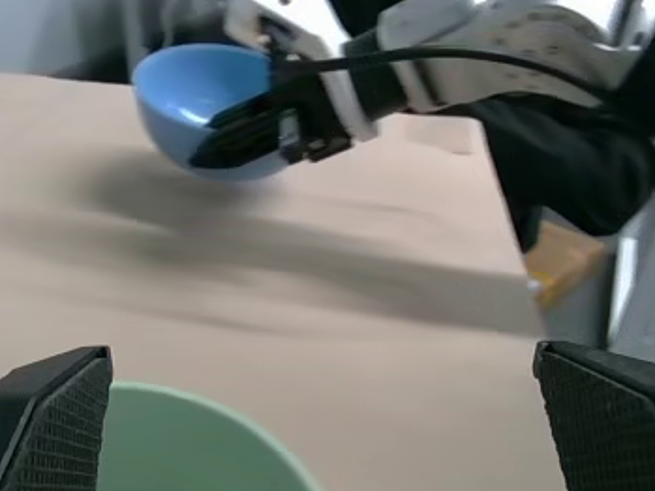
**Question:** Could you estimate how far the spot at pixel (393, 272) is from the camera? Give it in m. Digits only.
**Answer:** 0.449

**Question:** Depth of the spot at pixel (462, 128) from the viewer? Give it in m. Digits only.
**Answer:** 0.804

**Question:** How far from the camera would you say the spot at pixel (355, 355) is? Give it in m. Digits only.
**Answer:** 0.370

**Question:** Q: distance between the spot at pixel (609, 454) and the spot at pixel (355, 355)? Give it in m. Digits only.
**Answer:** 0.289

